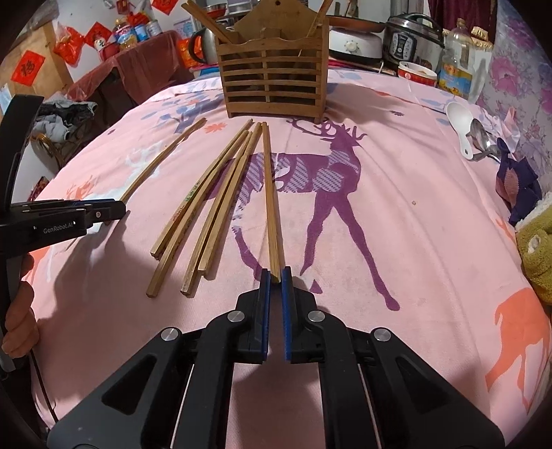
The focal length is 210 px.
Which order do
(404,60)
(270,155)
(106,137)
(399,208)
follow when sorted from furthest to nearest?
(404,60) > (106,137) > (270,155) > (399,208)

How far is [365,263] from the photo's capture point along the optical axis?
12.6 centimetres

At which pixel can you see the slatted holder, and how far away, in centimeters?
(272, 82), 23.7 centimeters

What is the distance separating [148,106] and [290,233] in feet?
1.825

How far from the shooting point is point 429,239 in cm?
13.0

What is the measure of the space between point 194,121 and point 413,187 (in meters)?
0.311

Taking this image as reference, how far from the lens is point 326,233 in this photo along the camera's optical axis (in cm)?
14.4

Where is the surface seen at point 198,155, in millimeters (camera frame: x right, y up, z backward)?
(-90, 75, -223)

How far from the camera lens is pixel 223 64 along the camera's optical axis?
0.757 feet

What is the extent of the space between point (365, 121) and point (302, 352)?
27.8cm

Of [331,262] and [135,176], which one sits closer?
[331,262]

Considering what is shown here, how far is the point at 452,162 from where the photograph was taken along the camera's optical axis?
0.190 m

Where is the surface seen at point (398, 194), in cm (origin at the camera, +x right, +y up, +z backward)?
(10.5, 2.3, -16.0)

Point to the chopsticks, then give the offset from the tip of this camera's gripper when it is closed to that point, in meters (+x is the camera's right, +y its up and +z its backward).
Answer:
(225, 211), offset (-0.041, 0.044, -0.033)

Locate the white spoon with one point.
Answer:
(461, 124)

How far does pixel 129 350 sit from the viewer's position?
3.75 inches

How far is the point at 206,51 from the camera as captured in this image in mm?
726

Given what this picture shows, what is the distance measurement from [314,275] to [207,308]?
2.70 inches

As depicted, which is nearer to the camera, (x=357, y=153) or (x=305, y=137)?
(x=357, y=153)

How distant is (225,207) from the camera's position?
0.543 feet
